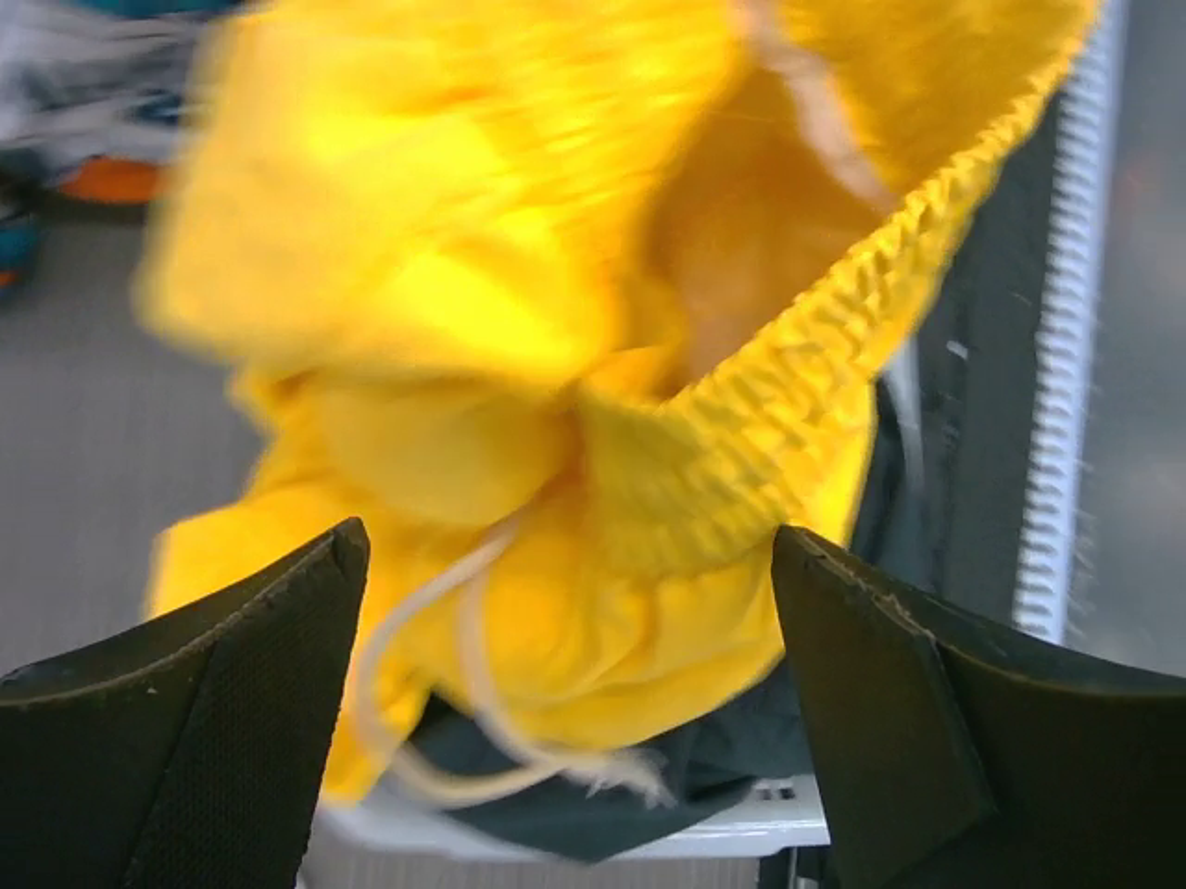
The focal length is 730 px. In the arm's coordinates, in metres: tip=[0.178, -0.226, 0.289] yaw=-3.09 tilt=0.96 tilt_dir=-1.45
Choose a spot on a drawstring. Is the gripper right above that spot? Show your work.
Drawstring: pixel (632, 769)
Where the gripper would land: (630, 516)
Offset right in the picture ~ 0.006 m
Offset up in the picture ~ -0.096 m
Picture right, in the arm's axes = (cos(yaw), sin(yaw)) = (cos(-3.09), sin(-3.09)) = (-0.999, -0.052)
Picture up, in the arm's axes = (-sin(yaw), cos(yaw)) = (0.052, -0.999)
Move = offset right * picture right + offset up * picture up = 0.006 * (-0.999, -0.052) + (-0.096) * (0.052, -0.999) = (-0.011, 0.096) m
Target = tip + move = (0.178, -0.226) + (-0.011, 0.096) = (0.167, -0.130) m
Length of the move = sqrt((-0.011)**2 + 0.096**2) = 0.097 m
Lined up (within 0.02 m)? 0.097 >= 0.02, so no
